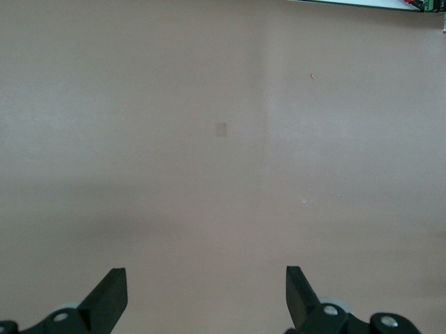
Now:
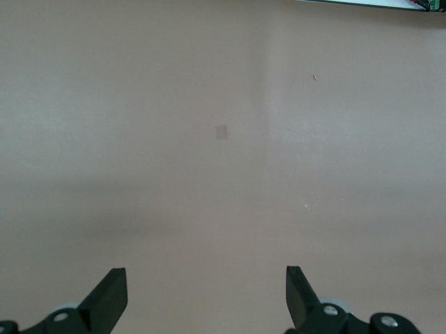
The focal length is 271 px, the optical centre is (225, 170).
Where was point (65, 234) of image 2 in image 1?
[68, 229]
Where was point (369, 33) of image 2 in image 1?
[365, 33]
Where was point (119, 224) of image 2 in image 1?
[121, 219]
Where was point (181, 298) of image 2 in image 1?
[181, 292]
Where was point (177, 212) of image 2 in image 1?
[177, 207]
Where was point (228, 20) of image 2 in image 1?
[227, 20]
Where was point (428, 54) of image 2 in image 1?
[423, 53]
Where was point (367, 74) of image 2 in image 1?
[363, 72]
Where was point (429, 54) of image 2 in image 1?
[424, 53]
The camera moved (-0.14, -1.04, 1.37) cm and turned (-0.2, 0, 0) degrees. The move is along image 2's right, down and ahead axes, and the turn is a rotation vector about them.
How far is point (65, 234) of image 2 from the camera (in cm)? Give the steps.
Match in image 1: (68, 229)
Lens distortion: small
Without the rotation = (68, 229) rotated by (0.2, 0, 0) degrees = (68, 228)
Shift in y = 228 - 234 = -6 px, too small to triangulate
Depth ≈ 56.0 cm
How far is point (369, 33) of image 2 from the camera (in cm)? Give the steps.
Match in image 1: (365, 33)
Lens distortion: small
Without the rotation = (365, 33) rotated by (0.2, 0, 0) degrees = (365, 32)
Shift in x = 365 - 369 = -4 px, too small to triangulate
Depth ≈ 57.2 cm
